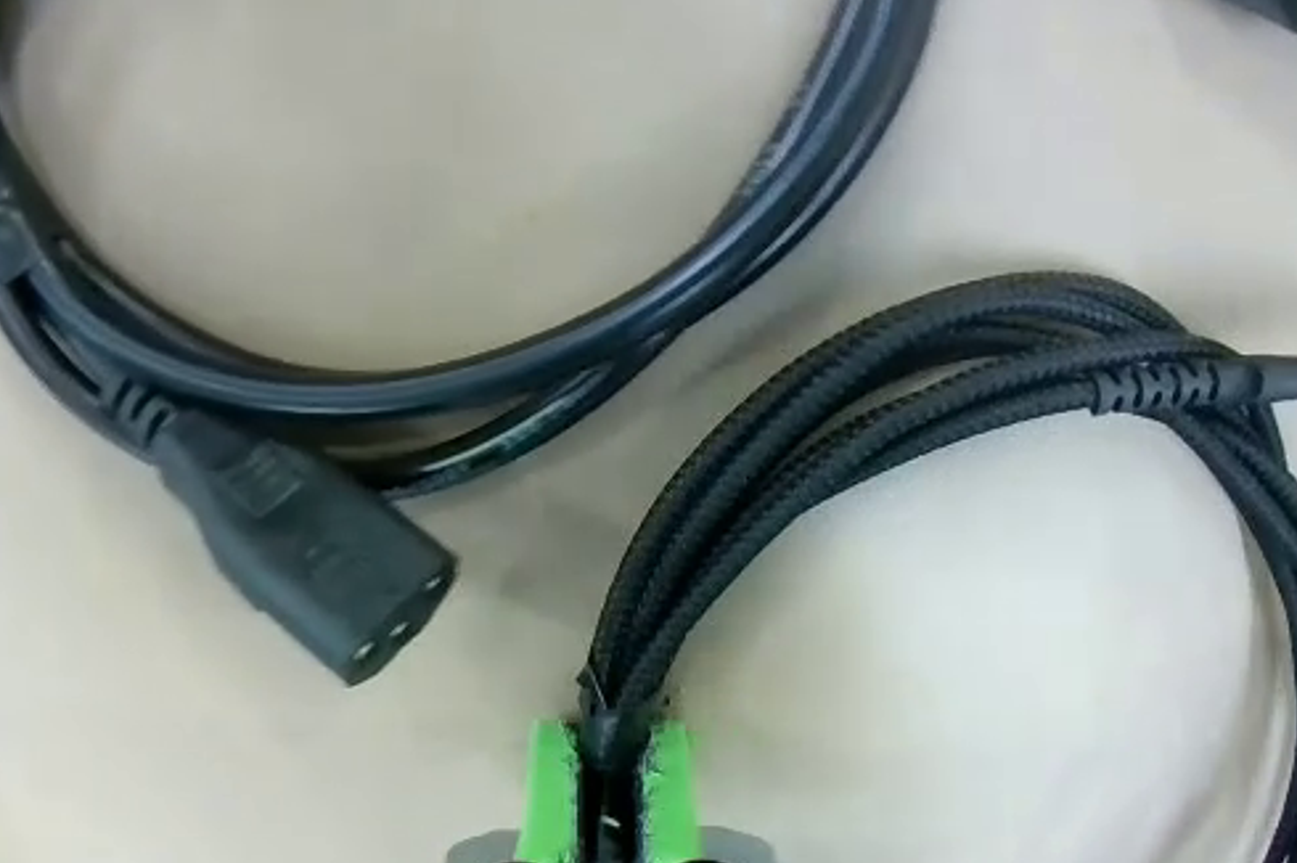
- how wide the plug at pixel [313, 544] is in metres?
- The plug at pixel [313, 544]: about 0.022 m.
